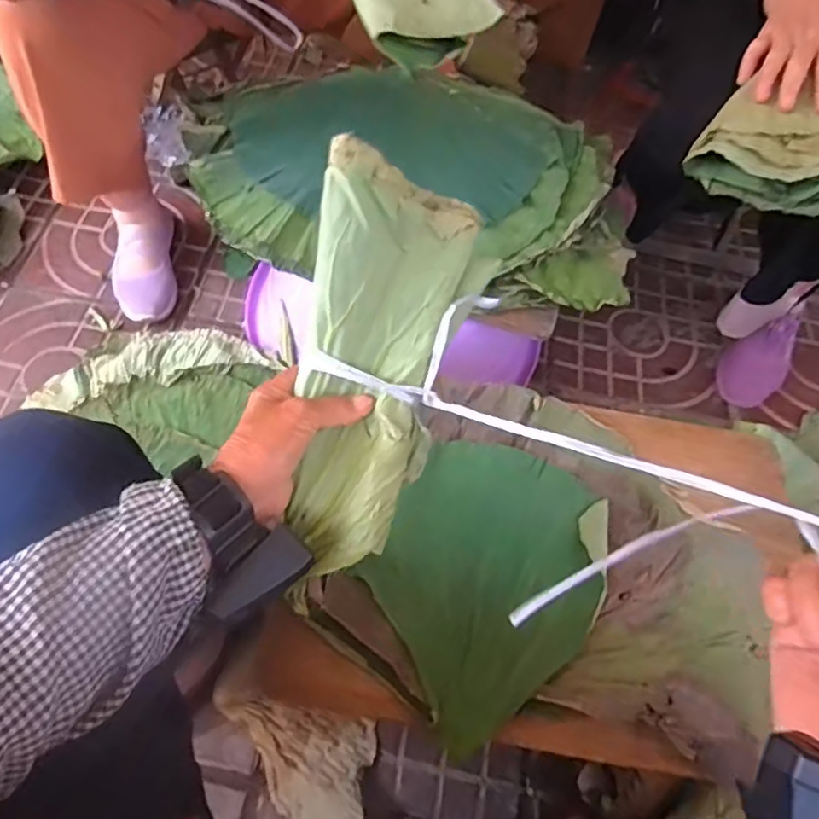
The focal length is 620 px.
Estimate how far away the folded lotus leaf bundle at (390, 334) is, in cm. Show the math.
Endpoints: (361, 141), (301, 601)
Actual span ≈ 33.8 cm
Span in pixels = sqrt((361 - 301)^2 + (601 - 141)^2) = 464 px
Distance from the camera = focal length * actual span / span in pixels = 620 * 33.8 / 464 = 45.2 cm
